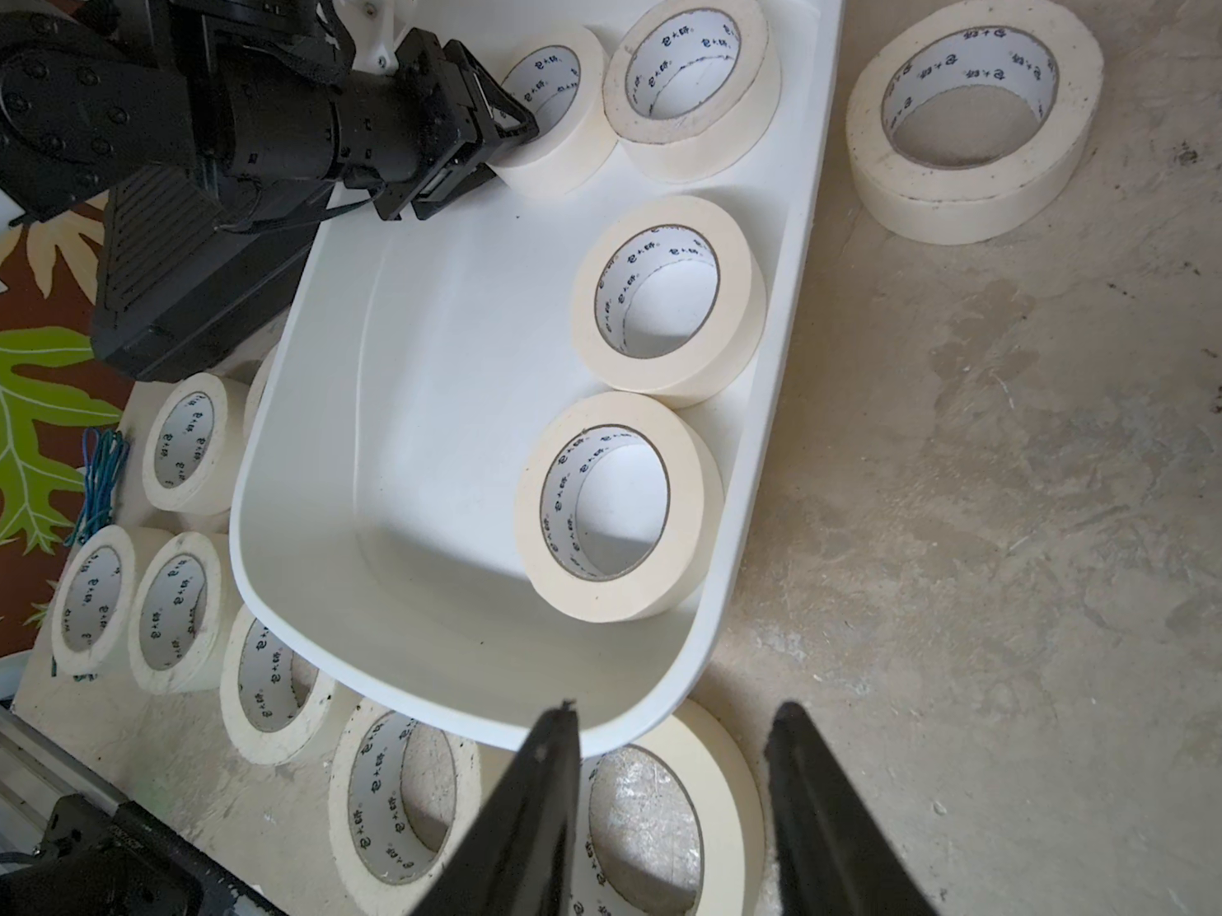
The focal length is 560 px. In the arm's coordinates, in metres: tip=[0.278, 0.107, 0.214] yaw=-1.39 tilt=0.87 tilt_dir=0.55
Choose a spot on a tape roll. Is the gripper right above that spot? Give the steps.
Tape roll: pixel (1013, 42)
Going straight down, the gripper lands at: (831, 668)
Error right in the image: about 0.122 m
Error up in the image: about 0.289 m
Image right, in the arm's axes = (cos(yaw), sin(yaw)) = (cos(-1.39), sin(-1.39)) = (0.180, -0.984)
Image up, in the arm's axes = (-sin(yaw), cos(yaw)) = (0.984, 0.180)
Move = error right * image right + error up * image up = 0.122 * (0.180, -0.984) + 0.289 * (0.984, 0.180) = (0.306, -0.068) m
Target = tip + move = (0.278, 0.107) + (0.306, -0.068) = (0.584, 0.039) m
Distance to move = sqrt(0.306^2 + (-0.068)^2) = 0.313 m
Lined up (within 0.02 m)? 0.313 >= 0.02, so no
